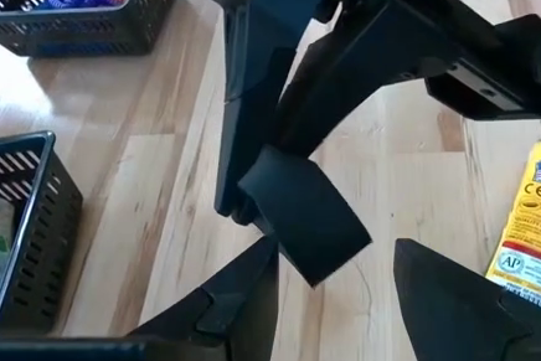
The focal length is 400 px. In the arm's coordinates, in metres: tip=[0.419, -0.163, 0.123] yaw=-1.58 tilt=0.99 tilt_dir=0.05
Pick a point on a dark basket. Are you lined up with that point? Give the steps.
Dark basket: pixel (89, 31)
Going straight down, the gripper lands at: (335, 260)
Gap right in the image ≈ -0.173 m
Gap up in the image ≈ 0.223 m
Image right, in the arm's axes = (cos(yaw), sin(yaw)) = (cos(-1.58), sin(-1.58)) = (-0.009, -1.000)
Image up, in the arm's axes = (-sin(yaw), cos(yaw)) = (1.000, -0.009)
Move = gap right * image right + gap up * image up = -0.173 * (-0.009, -1.000) + 0.223 * (1.000, -0.009) = (0.225, 0.171) m
New position = tip + move = (0.419, -0.163) + (0.225, 0.171) = (0.644, 0.008) m
Length of the move = sqrt(0.225^2 + 0.171^2) = 0.283 m
Lined up (within 0.02 m)? 0.283 >= 0.02, so no
